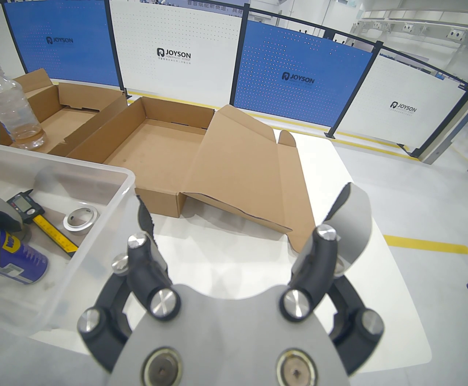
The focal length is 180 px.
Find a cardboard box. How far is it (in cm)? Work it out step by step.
Location: (233, 166)
Endpoints: (93, 133), (306, 189)
Apparent size = sqrt((306 - 93)^2 + (189 - 133)^2) = 220 px
True size ≈ 48.0 cm
Distance = focal length * true size / apparent size = 180 * 48.0 / 220 = 39.3 cm
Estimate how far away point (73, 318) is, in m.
0.169
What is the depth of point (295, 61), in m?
1.940
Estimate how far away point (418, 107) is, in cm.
206.5
